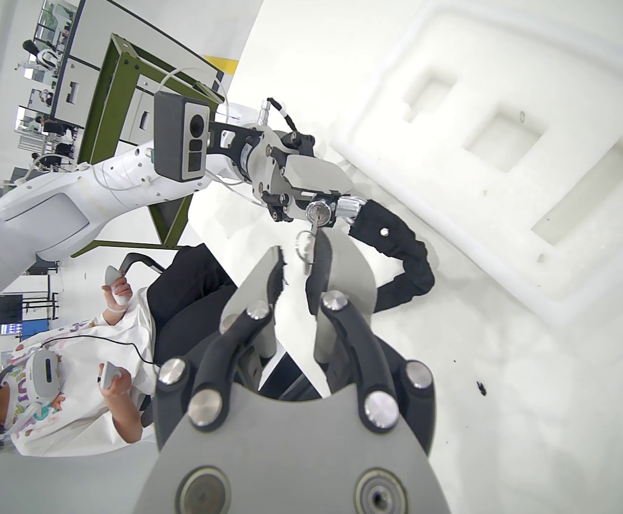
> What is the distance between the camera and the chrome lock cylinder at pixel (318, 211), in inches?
It's roughly 7.5 in from the lens.
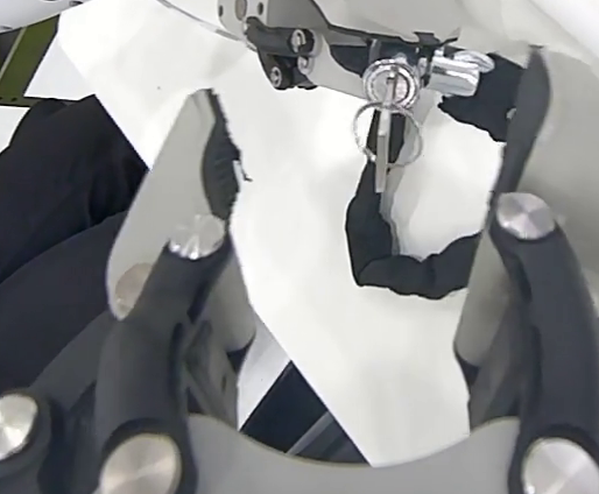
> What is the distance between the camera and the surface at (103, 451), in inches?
It's roughly 2.9 in from the lens.
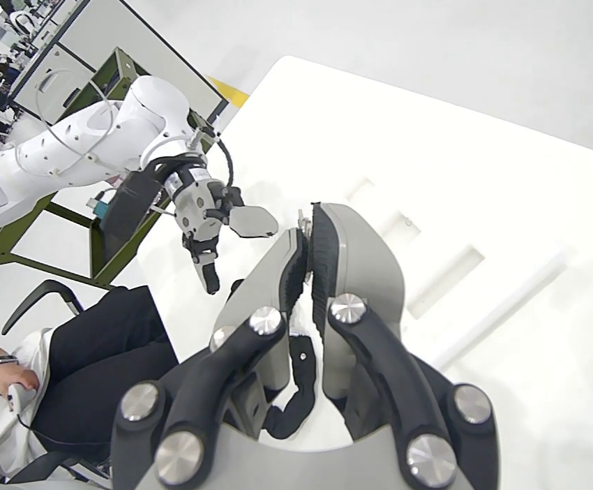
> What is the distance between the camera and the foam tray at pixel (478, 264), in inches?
It's roughly 13.2 in from the lens.
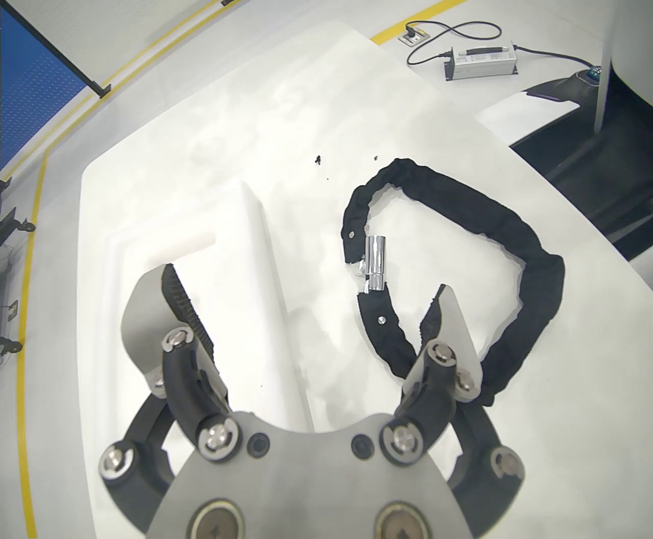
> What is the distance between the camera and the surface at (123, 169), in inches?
It's roughly 17.1 in from the lens.
